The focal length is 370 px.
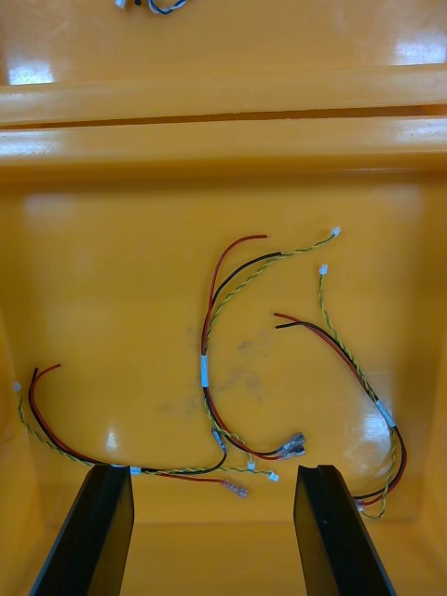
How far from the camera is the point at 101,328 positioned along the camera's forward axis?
0.246 meters

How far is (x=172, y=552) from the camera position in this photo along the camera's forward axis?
27.4 centimetres

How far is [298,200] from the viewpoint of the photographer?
0.223 meters

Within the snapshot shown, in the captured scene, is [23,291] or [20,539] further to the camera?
[20,539]

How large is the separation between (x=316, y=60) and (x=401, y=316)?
0.539 feet

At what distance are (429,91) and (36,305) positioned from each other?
0.798 ft

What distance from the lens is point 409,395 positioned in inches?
10.22

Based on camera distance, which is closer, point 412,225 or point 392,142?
point 392,142

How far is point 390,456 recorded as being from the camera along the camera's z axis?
274 millimetres

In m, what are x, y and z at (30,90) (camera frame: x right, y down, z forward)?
(-0.077, -0.086, 0.151)

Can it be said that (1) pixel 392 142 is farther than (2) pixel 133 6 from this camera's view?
No

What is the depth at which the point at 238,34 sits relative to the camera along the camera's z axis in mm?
198

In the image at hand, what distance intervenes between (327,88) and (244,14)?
0.087 meters

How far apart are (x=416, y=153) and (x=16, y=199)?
8.65 inches

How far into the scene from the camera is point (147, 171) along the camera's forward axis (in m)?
0.191

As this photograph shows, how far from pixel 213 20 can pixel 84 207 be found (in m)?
0.126

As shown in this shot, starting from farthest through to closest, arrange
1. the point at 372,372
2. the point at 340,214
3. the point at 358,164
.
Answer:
the point at 372,372 → the point at 340,214 → the point at 358,164

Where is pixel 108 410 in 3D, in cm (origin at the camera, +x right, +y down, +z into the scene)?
(-7.7, 8.1, 26.3)

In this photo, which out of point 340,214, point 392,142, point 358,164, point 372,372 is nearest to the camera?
point 392,142

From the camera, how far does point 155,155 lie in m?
0.157

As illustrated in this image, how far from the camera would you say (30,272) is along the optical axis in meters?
0.236

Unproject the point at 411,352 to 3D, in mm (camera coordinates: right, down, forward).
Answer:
(134, 38, 250)

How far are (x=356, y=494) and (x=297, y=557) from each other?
0.064 m
